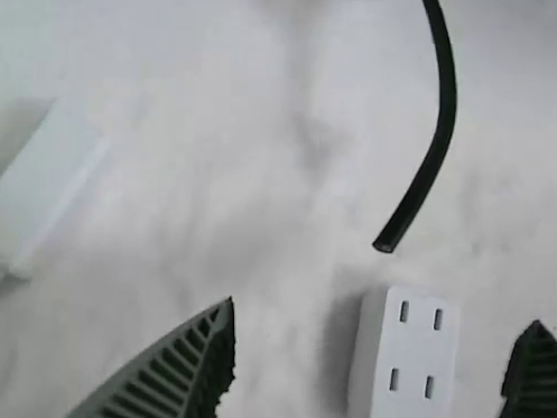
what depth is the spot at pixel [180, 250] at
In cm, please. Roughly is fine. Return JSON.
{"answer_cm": 18}

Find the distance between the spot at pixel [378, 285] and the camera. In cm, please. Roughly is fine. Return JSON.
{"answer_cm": 19}

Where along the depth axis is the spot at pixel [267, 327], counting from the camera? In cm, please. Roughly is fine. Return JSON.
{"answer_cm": 17}

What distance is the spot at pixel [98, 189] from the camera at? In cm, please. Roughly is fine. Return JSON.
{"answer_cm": 18}

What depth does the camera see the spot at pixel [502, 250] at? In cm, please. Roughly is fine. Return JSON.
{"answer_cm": 20}

